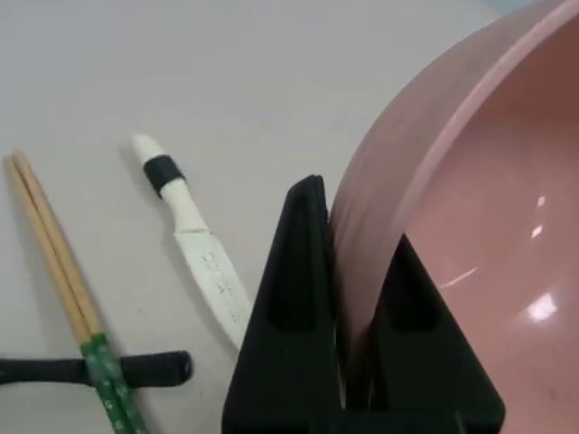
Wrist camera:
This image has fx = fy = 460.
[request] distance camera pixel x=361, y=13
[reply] That's 615mm.
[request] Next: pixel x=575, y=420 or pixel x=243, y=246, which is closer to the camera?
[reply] pixel x=575, y=420
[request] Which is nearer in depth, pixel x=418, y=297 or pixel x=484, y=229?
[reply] Pixel x=418, y=297 is closest.
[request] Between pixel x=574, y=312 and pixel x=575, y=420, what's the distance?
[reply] ~36mm
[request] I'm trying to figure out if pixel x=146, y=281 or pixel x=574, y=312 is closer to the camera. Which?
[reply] Pixel x=574, y=312, by the look of it.
